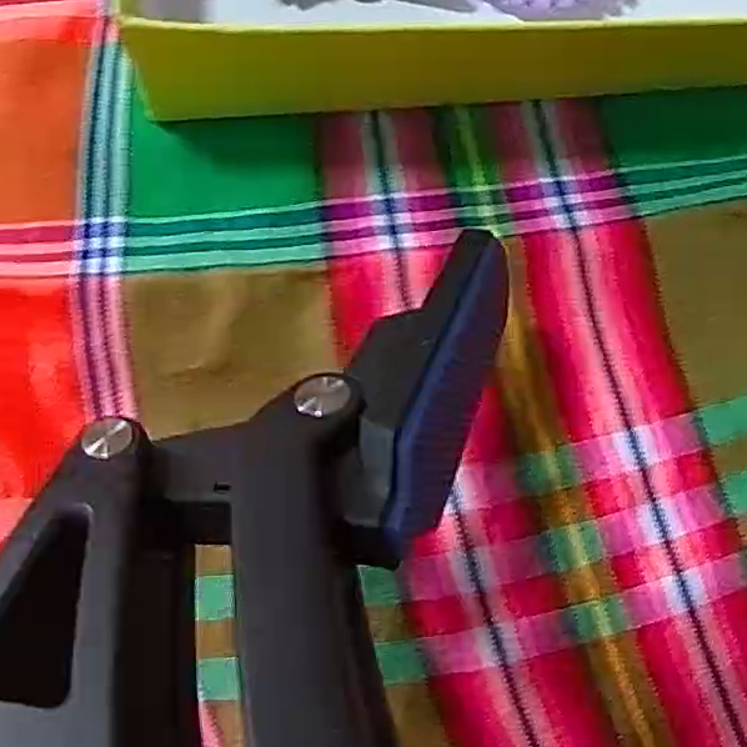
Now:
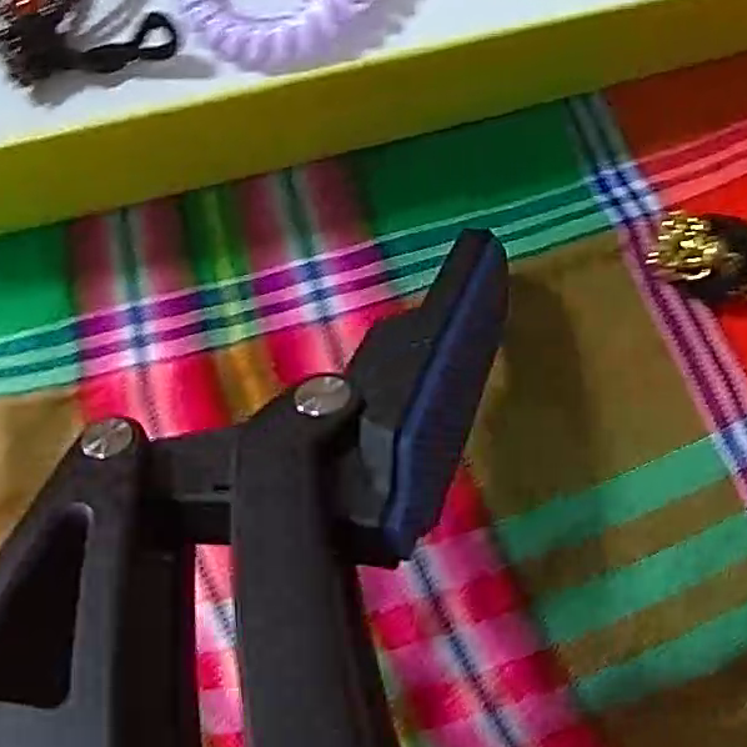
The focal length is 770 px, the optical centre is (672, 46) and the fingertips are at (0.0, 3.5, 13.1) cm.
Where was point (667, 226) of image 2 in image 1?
out of view
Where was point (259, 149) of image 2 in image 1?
[507, 80]
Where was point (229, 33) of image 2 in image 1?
out of view
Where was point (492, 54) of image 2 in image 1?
[707, 37]
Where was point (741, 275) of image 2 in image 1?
out of view
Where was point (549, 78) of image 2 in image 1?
out of view
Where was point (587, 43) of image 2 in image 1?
out of view
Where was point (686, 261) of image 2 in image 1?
out of view
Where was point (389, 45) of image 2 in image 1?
[625, 14]
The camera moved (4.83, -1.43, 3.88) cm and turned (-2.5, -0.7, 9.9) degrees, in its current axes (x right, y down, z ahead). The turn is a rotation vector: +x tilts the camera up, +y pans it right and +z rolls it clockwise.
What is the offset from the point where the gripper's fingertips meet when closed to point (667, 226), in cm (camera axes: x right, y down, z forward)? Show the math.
Match in image 1: out of view, so can't triangulate
Depth by eye ≈ 13.9 cm
Right of the camera = (x − centre x) × depth ÷ focal length = (667 − 672) × 13.9 ÷ 770 = -0.1 cm
Down from the camera = (y − centre y) × depth ÷ focal length = (226 − 46) × 13.9 ÷ 770 = 3.2 cm
Offset = (right, down, depth) − fingertips = (-0.1, 3.2, 13.9) − (0.0, 3.5, 13.1) = (-0.1, -0.3, 0.8) cm
Between the fingers? maybe
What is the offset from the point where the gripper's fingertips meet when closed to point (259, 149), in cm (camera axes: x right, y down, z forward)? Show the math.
Match in image 1: (507, 80)
Lens distortion: too large to triangulate
Depth by eye ≈ 12.3 cm
Right of the camera ≈ -7.4 cm
Down from the camera ≈ 1.8 cm
Offset = (right, down, depth) − fingertips = (-7.4, 1.8, 12.3) − (0.0, 3.5, 13.1) = (-7.4, -1.7, -0.8) cm
Between the fingers? no
